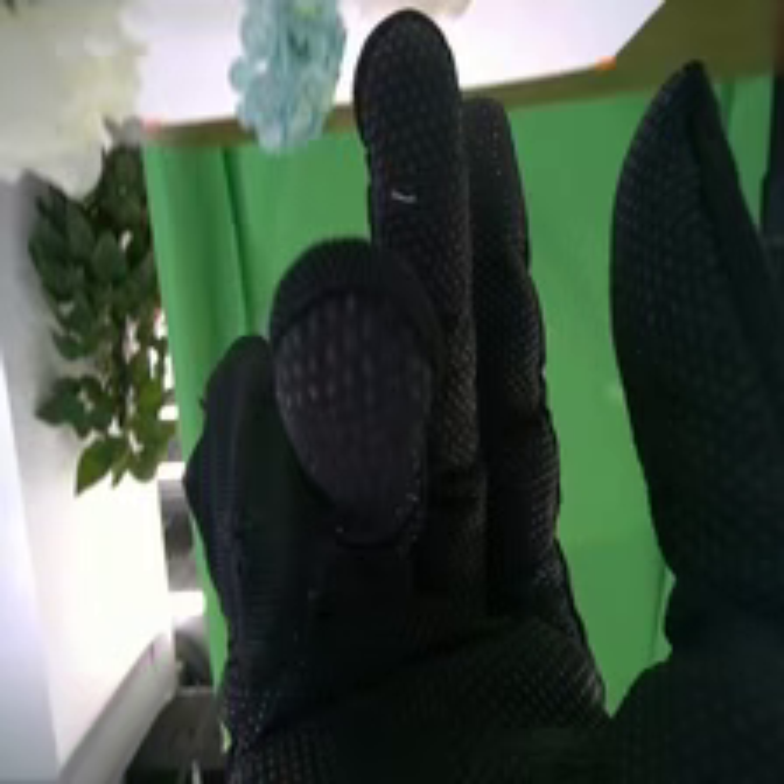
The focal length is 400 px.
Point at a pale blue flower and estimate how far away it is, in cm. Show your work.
Pixel: (288, 71)
Edge pixels: (232, 75), (337, 75)
Apparent size = 337 − 232 = 105 px
Physical size ≈ 3.6 cm
Distance from the camera = focal length × physical size / apparent size = 400 × 3.6 / 105 = 13.7 cm
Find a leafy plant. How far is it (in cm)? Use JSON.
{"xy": [92, 260], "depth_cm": 221.6}
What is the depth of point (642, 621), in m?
1.243
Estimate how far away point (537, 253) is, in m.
1.084
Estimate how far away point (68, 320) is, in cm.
223.2
